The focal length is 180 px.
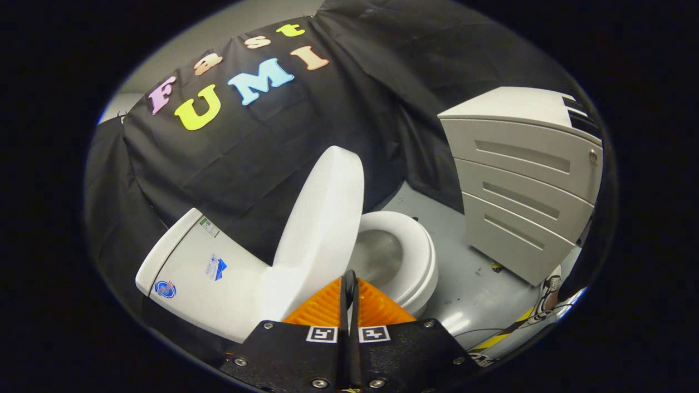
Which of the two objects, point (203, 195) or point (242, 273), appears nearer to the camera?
point (242, 273)

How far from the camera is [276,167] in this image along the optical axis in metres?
0.979

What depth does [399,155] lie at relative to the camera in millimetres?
1217

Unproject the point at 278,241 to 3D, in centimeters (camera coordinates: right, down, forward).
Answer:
(-46.8, 33.6, 107.8)

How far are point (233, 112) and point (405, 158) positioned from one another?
3.881ft

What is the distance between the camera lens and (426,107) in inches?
30.94

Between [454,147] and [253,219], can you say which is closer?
[454,147]

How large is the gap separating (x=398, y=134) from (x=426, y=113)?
0.318 metres

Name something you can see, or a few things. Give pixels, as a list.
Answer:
- toilet lid (319, 218)

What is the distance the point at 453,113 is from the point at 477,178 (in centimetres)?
19.4

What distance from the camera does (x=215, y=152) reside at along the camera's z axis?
0.796 meters

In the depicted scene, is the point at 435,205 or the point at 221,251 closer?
the point at 221,251

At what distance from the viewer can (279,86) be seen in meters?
0.842

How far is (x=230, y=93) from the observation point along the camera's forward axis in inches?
28.79

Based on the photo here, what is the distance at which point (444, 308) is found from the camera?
0.427 metres

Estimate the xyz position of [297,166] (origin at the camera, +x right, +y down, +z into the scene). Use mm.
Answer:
(-312, -204, 1027)

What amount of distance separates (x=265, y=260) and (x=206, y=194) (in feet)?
2.085

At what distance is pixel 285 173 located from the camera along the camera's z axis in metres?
1.009
